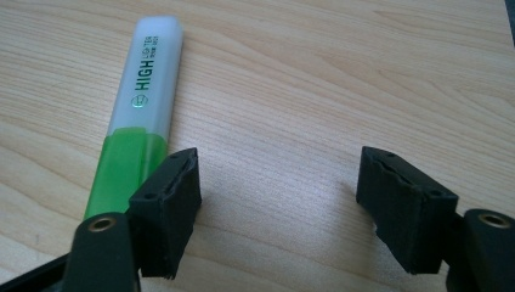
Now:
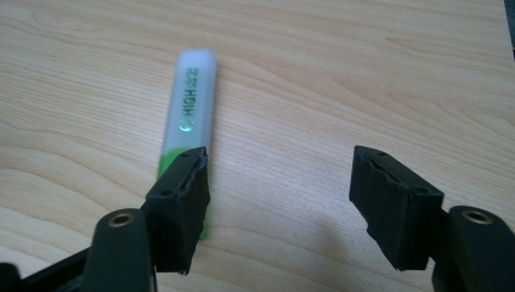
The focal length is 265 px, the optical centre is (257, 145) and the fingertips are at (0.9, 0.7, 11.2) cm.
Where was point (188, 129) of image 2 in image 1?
[141, 105]
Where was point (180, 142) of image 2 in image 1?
[130, 122]
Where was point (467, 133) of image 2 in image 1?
[463, 114]
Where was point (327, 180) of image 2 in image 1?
[306, 167]
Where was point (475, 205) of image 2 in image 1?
[476, 195]
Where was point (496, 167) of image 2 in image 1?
[496, 151]
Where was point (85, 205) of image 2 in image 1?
[10, 198]
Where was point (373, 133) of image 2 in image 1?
[360, 113]
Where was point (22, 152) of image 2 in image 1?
out of view
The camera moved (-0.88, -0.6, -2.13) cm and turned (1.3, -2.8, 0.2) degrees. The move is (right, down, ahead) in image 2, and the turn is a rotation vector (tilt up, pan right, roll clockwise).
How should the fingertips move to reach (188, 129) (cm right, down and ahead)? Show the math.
In image 1: (141, 105)
Lens distortion: small
With the camera's turn undone = (141, 105) rotated by (-1.3, 2.8, -0.2) degrees = (156, 112)
Parallax in x = 156 − 188 = -32 px
Pixels from centre = 156 − 257 = -101 px
Depth = (focal length × move right − pixels from centre × move ahead) ÷ parallax = (265 × (-0.88) − (-101) × (-2.13)) ÷ (-32) = (-233.2 − 215.13) ÷ (-32) = -448.33 ÷ (-32) = 14.0 cm
Right of the camera = (x − centre x) × depth ÷ focal length = (188 − 257) × 14.0 ÷ 265 = -3.6 cm
Down from the camera = (y − centre y) × depth ÷ focal length = (129 − 145) × 14.0 ÷ 265 = -0.8 cm
From the fingertips = (right, down, depth) − fingertips = (-3.6, -0.8, 14.0) − (0.9, 0.7, 11.2) = (-4.5, -1.5, 2.8) cm
Is that point where the fingertips would close? no
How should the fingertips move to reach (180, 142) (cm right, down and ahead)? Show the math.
In image 1: (130, 122)
Lens distortion: small
With the camera's turn undone = (130, 122) rotated by (-1.3, 2.8, -0.2) degrees = (146, 129)
Parallax in x = 146 − 180 = -34 px
Pixels from centre = 146 − 257 = -111 px
Depth = (focal length × move right − pixels from centre × move ahead) ÷ parallax = (265 × (-0.88) − (-111) × (-2.13)) ÷ (-34) = (-233.2 − 236.43) ÷ (-34) = -469.63 ÷ (-34) = 13.8 cm
Right of the camera = (x − centre x) × depth ÷ focal length = (180 − 257) × 13.8 ÷ 265 = -4.0 cm
Down from the camera = (y − centre y) × depth ÷ focal length = (142 − 145) × 13.8 ÷ 265 = -0.2 cm
From the fingertips = (right, down, depth) − fingertips = (-4.0, -0.2, 13.8) − (0.9, 0.7, 11.2) = (-4.9, -0.9, 2.6) cm
Is that point where the fingertips would close? no
